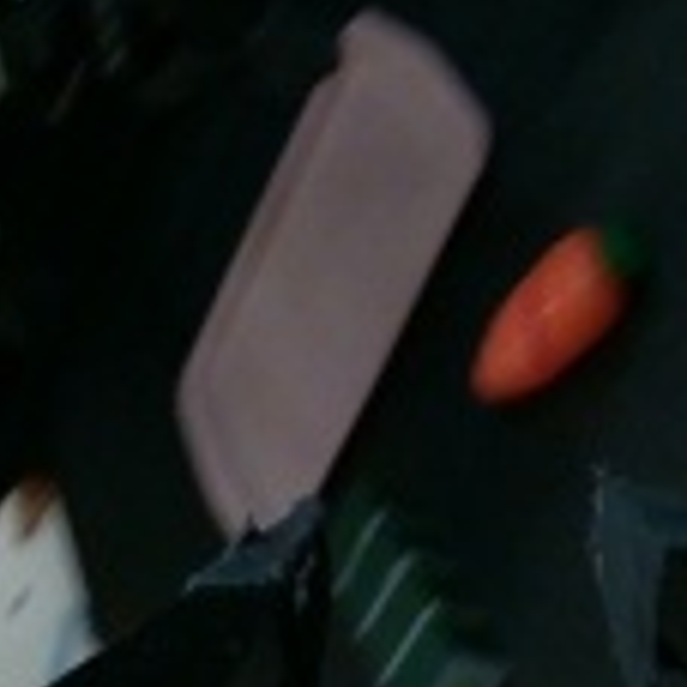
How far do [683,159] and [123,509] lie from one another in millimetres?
425

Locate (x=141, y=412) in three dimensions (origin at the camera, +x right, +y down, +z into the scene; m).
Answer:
(-0.142, 0.037, 0.682)

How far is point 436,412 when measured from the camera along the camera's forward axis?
474 millimetres

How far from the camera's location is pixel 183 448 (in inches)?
24.82

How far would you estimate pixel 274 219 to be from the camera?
0.624m

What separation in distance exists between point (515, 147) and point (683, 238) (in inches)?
4.45

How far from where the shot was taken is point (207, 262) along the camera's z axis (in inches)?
26.42

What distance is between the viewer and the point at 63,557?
28.04 inches

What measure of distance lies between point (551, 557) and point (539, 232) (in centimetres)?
12.2

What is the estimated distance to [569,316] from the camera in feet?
1.296

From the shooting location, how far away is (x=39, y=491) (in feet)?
2.516

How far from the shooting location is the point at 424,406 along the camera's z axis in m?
0.480

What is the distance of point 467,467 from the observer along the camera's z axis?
1.472 ft

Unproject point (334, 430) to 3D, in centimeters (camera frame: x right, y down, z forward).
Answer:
(-0.4, 3.7, 52.5)

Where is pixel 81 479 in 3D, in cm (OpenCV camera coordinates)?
(-19.5, 7.7, 72.2)
